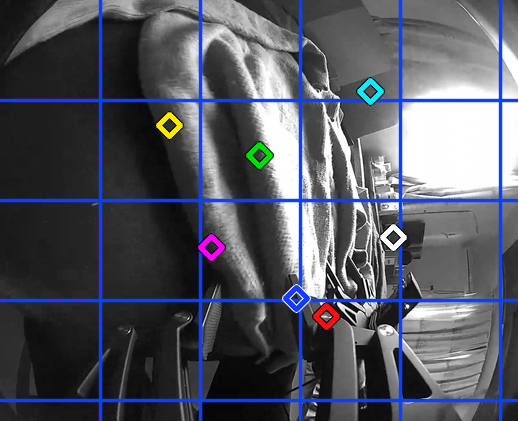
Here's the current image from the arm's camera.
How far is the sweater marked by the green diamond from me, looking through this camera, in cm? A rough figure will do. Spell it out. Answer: Eleven centimetres.
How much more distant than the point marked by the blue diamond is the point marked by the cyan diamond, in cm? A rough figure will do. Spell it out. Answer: Sixty-nine centimetres.
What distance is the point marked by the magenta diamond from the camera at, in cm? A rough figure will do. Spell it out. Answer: Ten centimetres.
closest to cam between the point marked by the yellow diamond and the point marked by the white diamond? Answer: The point marked by the yellow diamond.
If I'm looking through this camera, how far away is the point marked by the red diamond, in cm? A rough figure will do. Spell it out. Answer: Seven centimetres.
